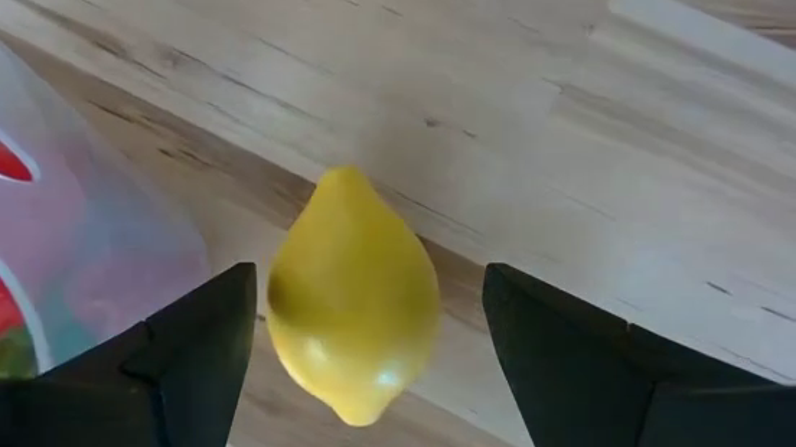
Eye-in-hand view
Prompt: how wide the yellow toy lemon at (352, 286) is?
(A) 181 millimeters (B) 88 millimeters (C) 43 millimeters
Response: C

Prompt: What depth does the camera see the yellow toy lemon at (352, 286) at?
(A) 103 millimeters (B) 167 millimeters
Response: A

